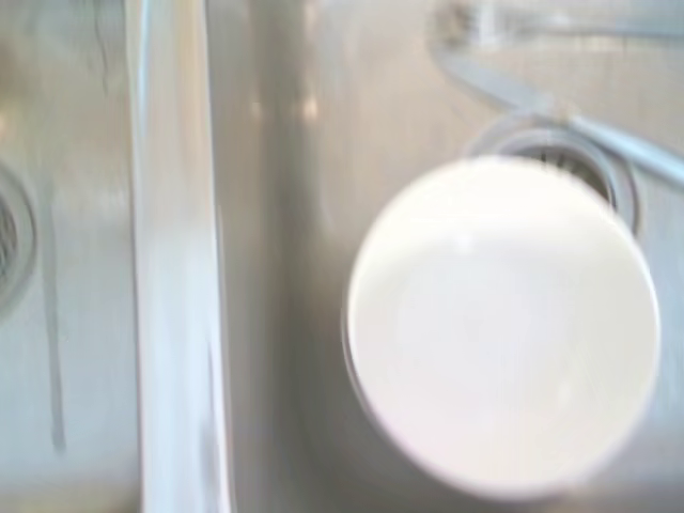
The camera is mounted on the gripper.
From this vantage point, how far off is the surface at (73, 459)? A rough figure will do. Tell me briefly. That's 42 centimeters.
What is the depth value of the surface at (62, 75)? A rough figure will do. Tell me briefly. The depth is 43 centimeters.
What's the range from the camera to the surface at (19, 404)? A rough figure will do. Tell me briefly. It's roughly 42 centimeters from the lens.
